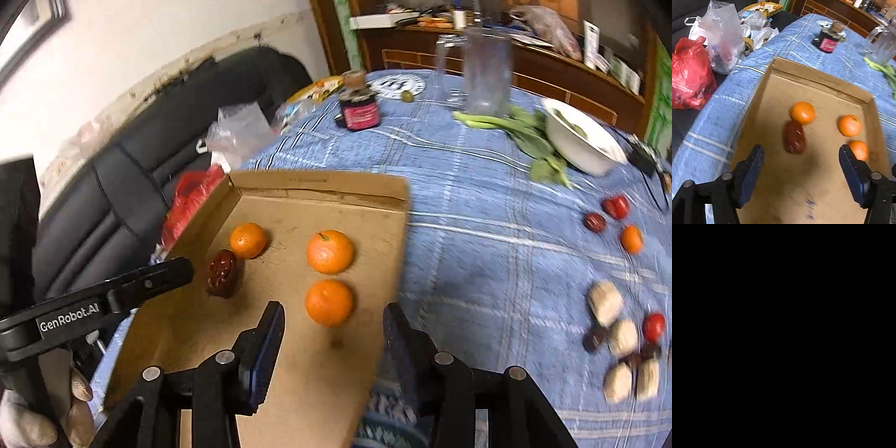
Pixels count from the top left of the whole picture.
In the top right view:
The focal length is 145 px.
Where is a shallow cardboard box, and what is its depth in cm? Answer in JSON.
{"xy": [821, 80], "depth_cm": 24.5}
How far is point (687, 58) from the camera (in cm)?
36.8
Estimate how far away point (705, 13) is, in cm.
55.7
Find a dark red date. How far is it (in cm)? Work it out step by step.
Location: (794, 137)
Edges: (791, 119), (796, 154)
Apparent size = √((796 − 791)² + (154 − 119)²) = 35 px
True size ≈ 4.3 cm
Distance from the camera = focal length × true size ÷ apparent size = 145 × 4.3 ÷ 35 = 17.8 cm
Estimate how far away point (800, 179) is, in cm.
16.5
